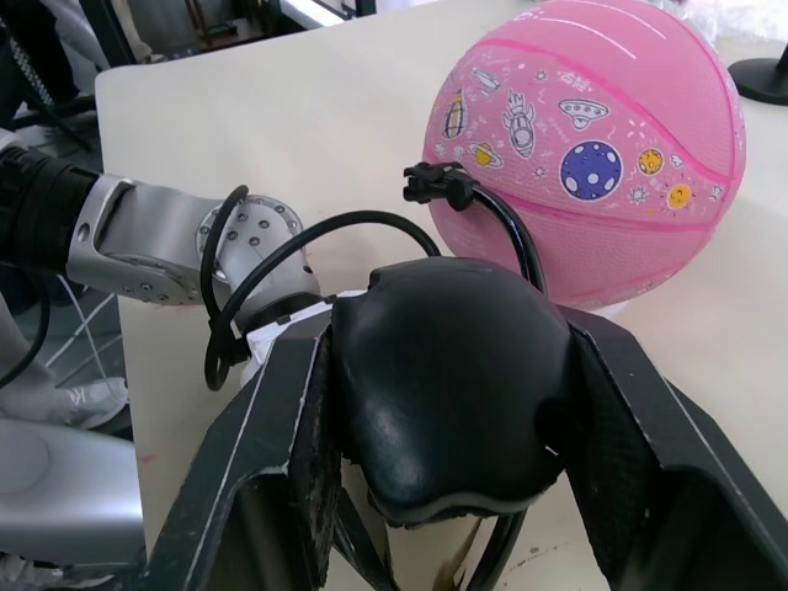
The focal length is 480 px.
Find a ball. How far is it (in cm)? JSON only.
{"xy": [592, 111], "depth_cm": 21.2}
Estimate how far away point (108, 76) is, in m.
0.66
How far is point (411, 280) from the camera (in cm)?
8.1
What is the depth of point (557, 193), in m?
0.22
